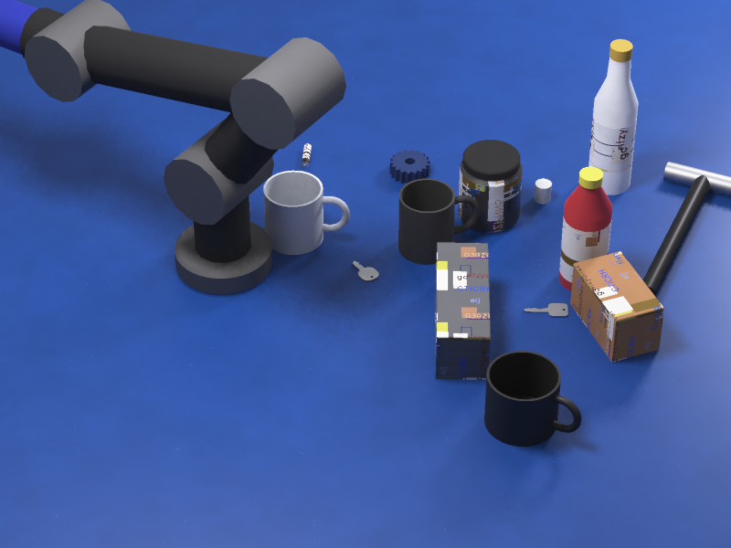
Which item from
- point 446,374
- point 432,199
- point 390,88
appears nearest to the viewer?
point 446,374

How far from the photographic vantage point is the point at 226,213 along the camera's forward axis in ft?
9.067

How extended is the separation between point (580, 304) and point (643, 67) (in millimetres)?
592

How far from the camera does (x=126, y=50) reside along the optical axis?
275.3 cm

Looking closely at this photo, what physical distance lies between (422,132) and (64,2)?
655 mm

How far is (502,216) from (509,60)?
421mm

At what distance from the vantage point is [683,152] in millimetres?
3097

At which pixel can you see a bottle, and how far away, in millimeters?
[615,121], 2939 millimeters

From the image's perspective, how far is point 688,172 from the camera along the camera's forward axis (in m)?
3.019

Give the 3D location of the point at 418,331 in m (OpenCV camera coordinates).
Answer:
(0.068, 0.074, 2.800)

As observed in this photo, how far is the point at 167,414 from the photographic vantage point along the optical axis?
2.680 metres

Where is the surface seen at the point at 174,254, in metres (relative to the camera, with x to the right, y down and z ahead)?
(-0.254, -0.026, 2.876)

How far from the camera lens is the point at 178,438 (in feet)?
8.683

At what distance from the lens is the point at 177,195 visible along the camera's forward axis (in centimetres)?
278.9

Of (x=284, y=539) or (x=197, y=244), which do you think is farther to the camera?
(x=197, y=244)

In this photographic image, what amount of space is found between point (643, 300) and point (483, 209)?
29.3 centimetres

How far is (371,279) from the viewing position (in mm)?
2872

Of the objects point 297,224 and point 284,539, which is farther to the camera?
point 297,224
